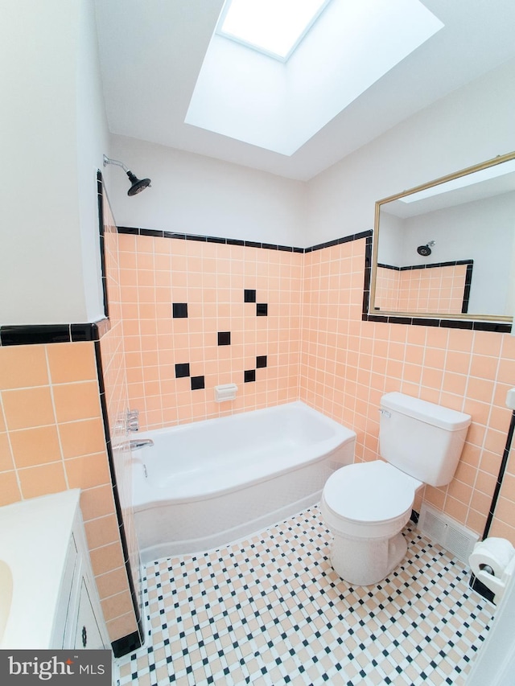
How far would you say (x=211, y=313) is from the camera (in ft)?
6.25

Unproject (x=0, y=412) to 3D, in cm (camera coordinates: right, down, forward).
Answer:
(-67, 18, 66)

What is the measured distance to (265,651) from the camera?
965mm

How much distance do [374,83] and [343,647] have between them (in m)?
2.39

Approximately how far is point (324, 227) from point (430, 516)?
204 cm

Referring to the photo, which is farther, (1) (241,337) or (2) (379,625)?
(1) (241,337)

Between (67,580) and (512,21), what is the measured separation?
2227 millimetres

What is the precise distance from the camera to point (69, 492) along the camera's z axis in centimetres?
75

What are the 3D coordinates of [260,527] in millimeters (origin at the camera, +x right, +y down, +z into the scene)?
(17, 1100, 1496)

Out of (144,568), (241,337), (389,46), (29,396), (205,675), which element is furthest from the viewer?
(241,337)

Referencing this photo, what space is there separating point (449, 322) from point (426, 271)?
32cm

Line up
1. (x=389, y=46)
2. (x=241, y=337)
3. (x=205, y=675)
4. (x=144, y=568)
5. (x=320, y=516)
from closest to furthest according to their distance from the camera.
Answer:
(x=205, y=675) < (x=389, y=46) < (x=144, y=568) < (x=320, y=516) < (x=241, y=337)

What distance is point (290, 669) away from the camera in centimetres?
92

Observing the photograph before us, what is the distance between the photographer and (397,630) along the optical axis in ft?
3.39

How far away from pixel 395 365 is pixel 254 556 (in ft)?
4.40

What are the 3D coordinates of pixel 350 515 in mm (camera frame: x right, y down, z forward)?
(405, 755, 1093)

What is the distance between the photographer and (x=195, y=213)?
5.82 ft

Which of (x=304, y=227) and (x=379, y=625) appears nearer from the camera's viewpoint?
(x=379, y=625)

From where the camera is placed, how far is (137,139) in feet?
5.11

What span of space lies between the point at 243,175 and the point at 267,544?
2.44 metres

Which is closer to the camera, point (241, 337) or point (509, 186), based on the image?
point (509, 186)

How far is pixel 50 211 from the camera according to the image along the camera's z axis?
62 cm

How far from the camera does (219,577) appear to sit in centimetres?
123
